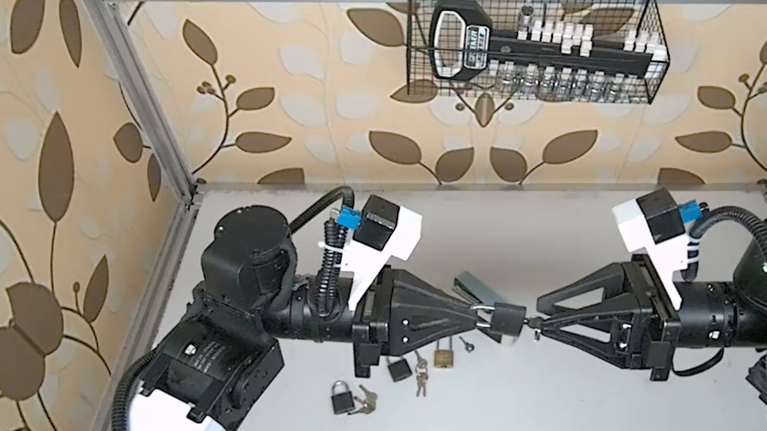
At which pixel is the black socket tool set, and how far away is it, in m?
(463, 41), 0.858 m
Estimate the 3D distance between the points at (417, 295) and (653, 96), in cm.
56.0
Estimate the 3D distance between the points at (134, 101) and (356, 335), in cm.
83.0
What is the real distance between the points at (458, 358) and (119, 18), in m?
0.767
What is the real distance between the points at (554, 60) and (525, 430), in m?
0.517
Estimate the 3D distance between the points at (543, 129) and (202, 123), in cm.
63.6
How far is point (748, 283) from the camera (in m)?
0.480
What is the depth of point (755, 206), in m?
1.200
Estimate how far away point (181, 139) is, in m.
1.188
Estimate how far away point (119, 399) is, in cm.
45.6
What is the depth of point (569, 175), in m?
1.244
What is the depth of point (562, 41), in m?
0.838
